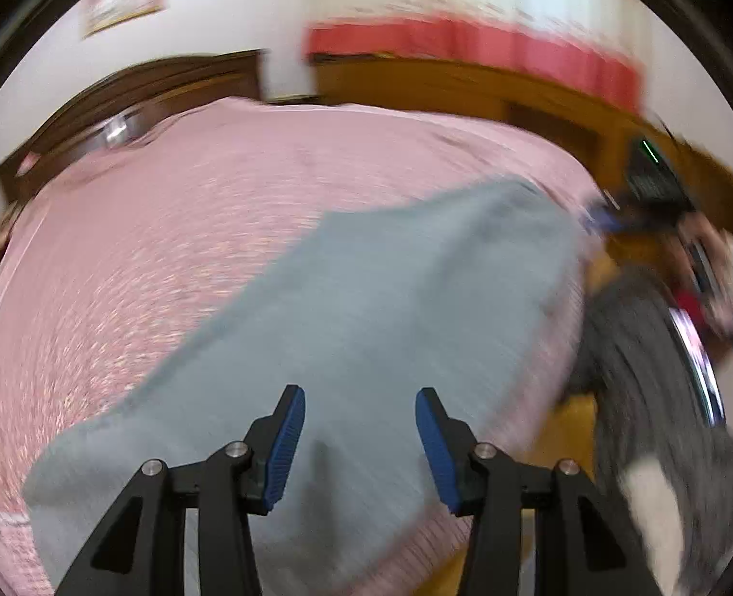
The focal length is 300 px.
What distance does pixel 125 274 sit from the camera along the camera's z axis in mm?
248

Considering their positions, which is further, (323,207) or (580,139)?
(580,139)

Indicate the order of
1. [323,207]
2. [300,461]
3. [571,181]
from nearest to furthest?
1. [300,461]
2. [323,207]
3. [571,181]

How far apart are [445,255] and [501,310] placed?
0.234 feet

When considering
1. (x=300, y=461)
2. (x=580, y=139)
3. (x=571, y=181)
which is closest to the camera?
(x=300, y=461)

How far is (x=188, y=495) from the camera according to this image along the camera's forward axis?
0.183ft

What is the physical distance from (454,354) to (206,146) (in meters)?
0.794

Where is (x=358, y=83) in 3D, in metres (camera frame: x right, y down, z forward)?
(-0.050, -1.683, 1.874)

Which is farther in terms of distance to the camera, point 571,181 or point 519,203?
point 571,181

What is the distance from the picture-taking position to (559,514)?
4.7 cm

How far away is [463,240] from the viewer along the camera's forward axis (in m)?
0.281

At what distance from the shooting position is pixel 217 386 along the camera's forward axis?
17.3 cm

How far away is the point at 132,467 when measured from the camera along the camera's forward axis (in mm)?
117

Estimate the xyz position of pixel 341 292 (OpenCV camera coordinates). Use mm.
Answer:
(-19, -4, 233)

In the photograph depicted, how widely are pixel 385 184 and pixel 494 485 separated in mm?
359

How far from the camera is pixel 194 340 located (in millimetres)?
192

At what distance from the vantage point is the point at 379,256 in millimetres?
260

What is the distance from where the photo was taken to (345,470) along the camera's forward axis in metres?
0.140

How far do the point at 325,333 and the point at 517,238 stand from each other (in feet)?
0.798

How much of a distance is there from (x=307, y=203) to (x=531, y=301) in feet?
0.857

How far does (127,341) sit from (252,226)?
17.4 cm

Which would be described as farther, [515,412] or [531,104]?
[531,104]

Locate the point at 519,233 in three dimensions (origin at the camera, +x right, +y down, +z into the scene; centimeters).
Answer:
(17.8, -7.7, 30.9)
